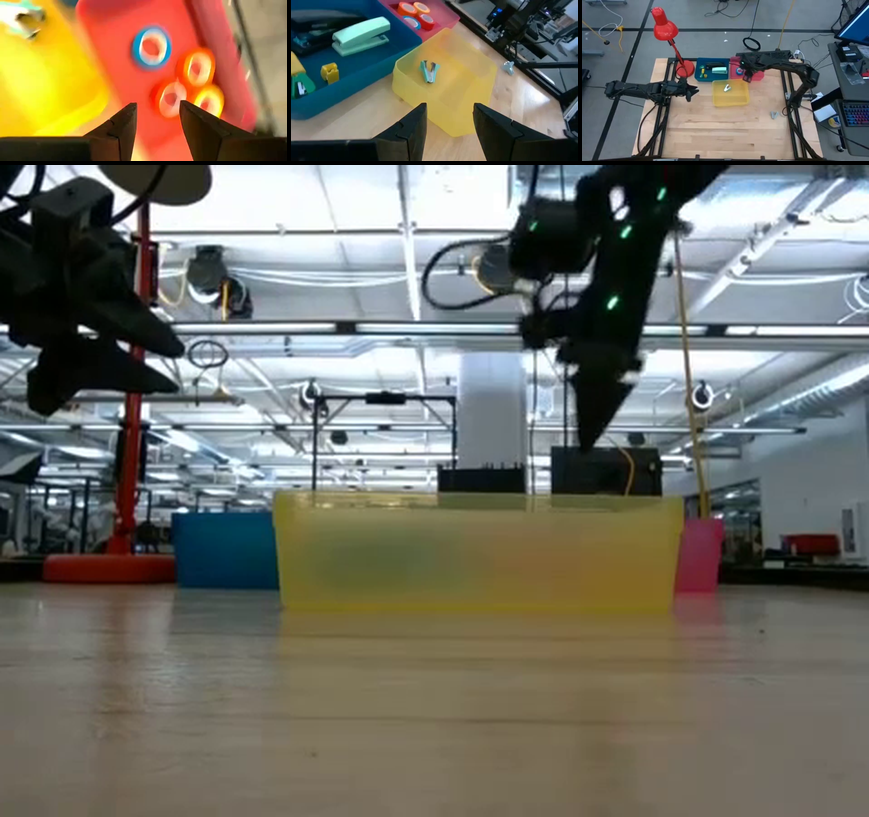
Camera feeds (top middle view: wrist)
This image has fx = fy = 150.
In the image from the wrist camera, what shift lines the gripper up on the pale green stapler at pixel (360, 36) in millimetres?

In the wrist camera view, aligning the jaws with the pale green stapler at pixel (360, 36) takes a move of 157 millimeters to the left and 44 millimeters up.

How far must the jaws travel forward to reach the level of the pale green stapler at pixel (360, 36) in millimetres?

Depth-wise, along the approach, the pale green stapler at pixel (360, 36) lies in front of the fingers by 199 millimeters.

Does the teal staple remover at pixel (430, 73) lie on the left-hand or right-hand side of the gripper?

The teal staple remover at pixel (430, 73) lies to the gripper's left.

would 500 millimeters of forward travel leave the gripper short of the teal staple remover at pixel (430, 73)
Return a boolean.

false

